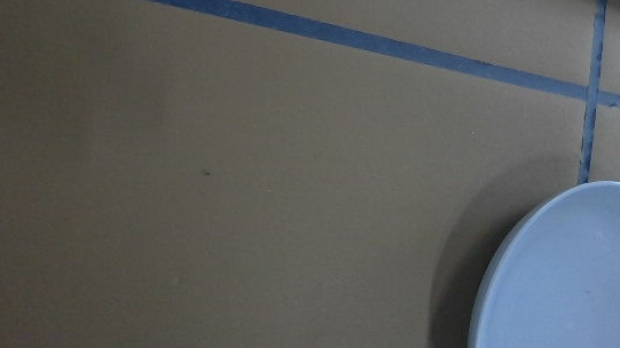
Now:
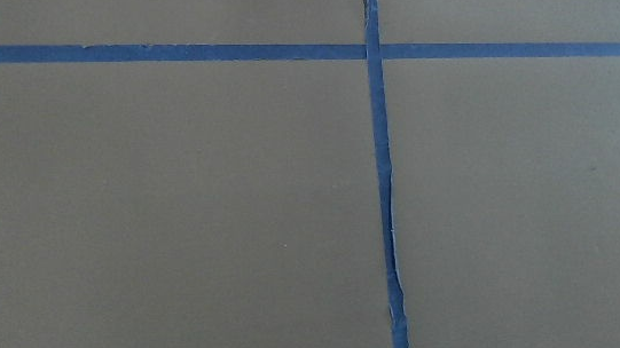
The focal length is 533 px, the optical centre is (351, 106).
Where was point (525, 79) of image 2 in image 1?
[127, 30]
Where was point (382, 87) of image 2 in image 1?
out of view
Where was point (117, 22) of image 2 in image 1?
out of view
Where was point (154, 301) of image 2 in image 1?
out of view
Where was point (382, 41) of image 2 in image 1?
out of view
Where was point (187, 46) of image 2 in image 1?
out of view
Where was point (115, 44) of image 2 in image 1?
out of view
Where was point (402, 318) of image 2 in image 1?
out of view
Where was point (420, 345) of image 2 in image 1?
out of view
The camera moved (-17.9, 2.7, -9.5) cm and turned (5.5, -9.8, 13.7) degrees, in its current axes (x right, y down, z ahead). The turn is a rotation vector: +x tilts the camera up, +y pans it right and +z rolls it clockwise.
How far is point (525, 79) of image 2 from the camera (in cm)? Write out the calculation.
Same point in image 1: (127, 30)
Lens distortion: small
Without the rotation = (127, 30) rotated by (-5.5, 9.8, -13.7) degrees = (223, 125)
Shift in x = 223 - 525 = -302 px
Pixels from centre = 223 - 351 = -128 px
Depth = (focal length * move right - pixels from centre * move ahead) / shift = (533 * (-17.9) - (-128) * (-9.5)) / (-302) = (-9540.7 - 1216) / (-302) = -10756.7 / (-302) = 35.6 cm
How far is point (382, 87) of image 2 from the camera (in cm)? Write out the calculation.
Same point in image 1: out of view, so can't triangulate
Depth by eye: about 33.1 cm
